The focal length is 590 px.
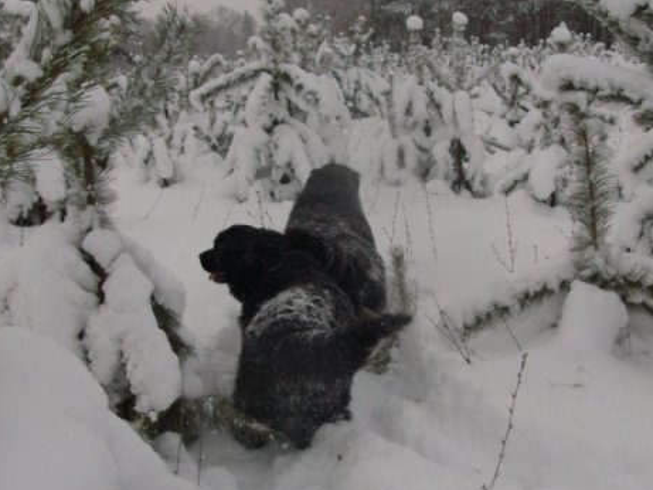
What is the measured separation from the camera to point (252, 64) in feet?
23.3

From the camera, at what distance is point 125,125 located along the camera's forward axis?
2457 millimetres

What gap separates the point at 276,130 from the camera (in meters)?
7.25

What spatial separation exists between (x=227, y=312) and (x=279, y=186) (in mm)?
3672

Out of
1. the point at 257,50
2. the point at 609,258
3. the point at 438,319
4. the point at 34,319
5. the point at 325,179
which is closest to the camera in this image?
the point at 34,319

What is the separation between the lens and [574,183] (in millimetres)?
2856

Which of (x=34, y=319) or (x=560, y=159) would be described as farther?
(x=560, y=159)

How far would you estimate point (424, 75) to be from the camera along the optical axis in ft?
24.4

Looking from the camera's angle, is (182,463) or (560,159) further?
(560,159)

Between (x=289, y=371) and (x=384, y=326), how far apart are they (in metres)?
0.45

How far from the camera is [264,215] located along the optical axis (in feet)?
20.5

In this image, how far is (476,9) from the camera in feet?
110

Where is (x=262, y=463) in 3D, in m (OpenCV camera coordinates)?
(-0.31, 1.06, 2.81)

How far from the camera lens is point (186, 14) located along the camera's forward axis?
7.94ft

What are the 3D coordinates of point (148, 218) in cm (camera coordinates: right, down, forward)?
(-210, -30, 701)

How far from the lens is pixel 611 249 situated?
2.89 meters

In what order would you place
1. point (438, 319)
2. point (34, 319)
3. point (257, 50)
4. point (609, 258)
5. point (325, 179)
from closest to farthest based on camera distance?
point (34, 319), point (609, 258), point (438, 319), point (325, 179), point (257, 50)

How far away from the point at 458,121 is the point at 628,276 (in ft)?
15.1

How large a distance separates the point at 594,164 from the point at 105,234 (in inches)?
87.7

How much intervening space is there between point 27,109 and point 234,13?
6848 cm

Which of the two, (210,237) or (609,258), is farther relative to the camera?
(210,237)

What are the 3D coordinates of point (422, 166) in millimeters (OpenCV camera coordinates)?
(1219, -988, 7524)

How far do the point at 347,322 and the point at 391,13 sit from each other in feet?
117
